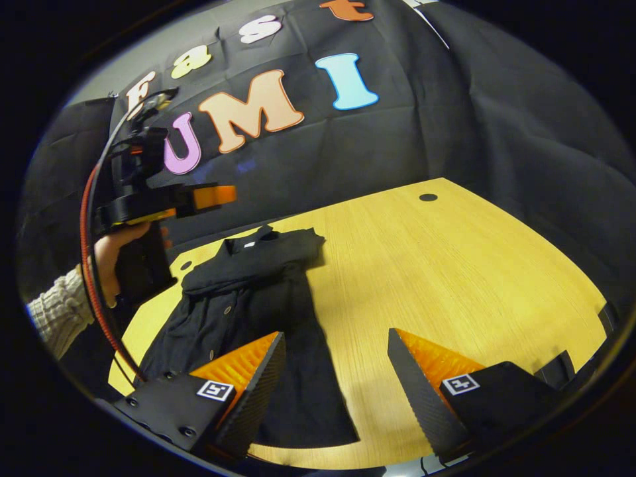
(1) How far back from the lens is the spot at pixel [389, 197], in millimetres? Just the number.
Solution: 636
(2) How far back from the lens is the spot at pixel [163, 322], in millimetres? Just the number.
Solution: 368
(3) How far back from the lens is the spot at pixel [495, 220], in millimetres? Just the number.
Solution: 357
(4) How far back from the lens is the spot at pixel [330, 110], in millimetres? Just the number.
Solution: 649
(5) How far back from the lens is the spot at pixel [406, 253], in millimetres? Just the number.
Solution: 363
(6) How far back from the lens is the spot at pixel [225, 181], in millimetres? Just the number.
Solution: 819
